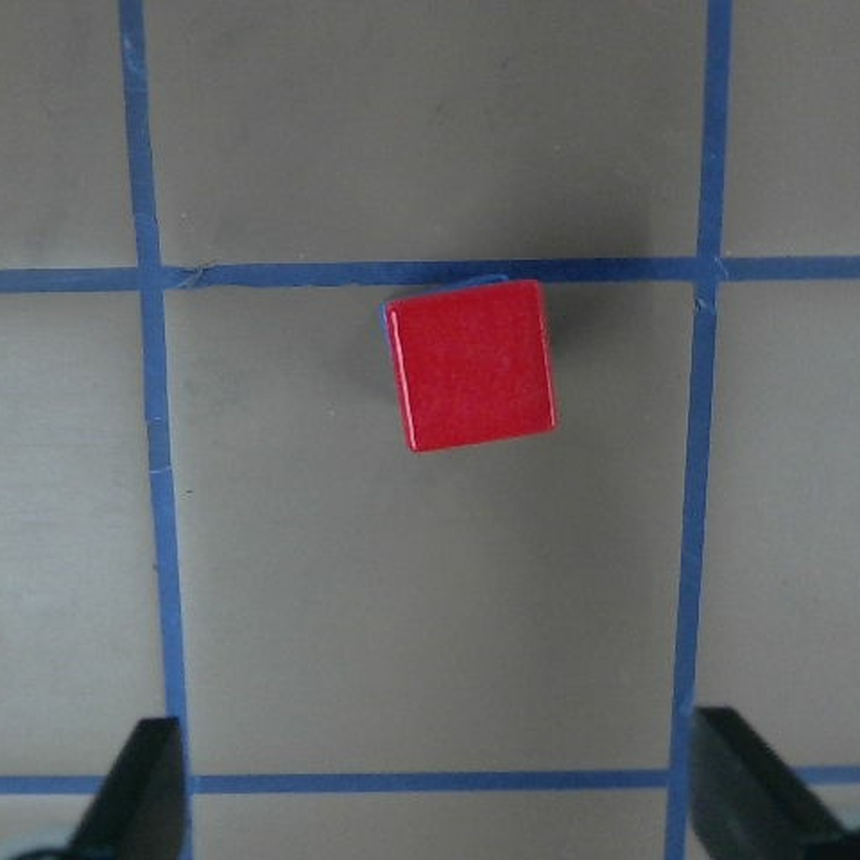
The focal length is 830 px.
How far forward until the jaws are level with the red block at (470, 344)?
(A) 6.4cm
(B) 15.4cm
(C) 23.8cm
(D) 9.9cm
(B)
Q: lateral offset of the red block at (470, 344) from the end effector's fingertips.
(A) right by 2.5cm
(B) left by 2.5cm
(A)
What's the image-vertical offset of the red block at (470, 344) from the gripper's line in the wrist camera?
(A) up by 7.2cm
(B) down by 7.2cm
(A)
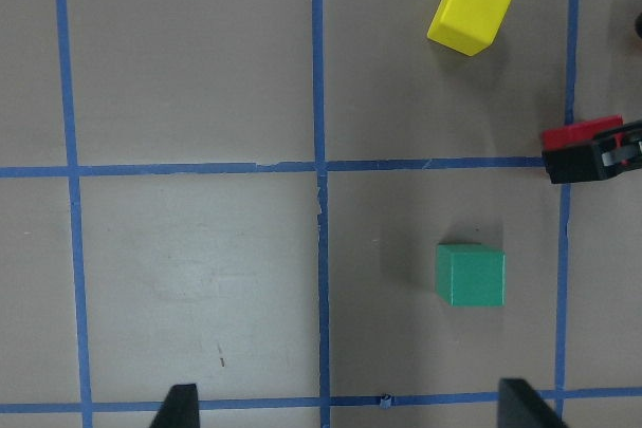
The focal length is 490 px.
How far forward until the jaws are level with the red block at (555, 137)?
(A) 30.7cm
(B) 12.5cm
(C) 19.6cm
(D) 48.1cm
(A)
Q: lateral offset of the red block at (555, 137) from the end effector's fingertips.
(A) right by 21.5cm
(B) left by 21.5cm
(A)
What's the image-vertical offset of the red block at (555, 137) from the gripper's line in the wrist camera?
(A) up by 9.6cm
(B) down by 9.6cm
(A)
